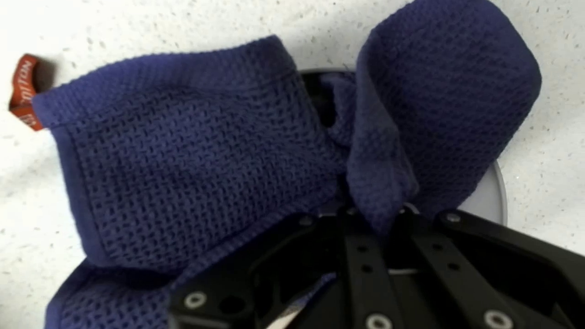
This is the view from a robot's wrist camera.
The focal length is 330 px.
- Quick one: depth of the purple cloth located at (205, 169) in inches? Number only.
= 5.5
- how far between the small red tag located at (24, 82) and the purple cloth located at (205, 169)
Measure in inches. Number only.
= 3.9
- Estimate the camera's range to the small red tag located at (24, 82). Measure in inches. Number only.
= 6.1
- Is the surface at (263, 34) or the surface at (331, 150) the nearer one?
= surface at (331, 150)
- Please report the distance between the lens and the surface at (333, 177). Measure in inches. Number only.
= 5.9
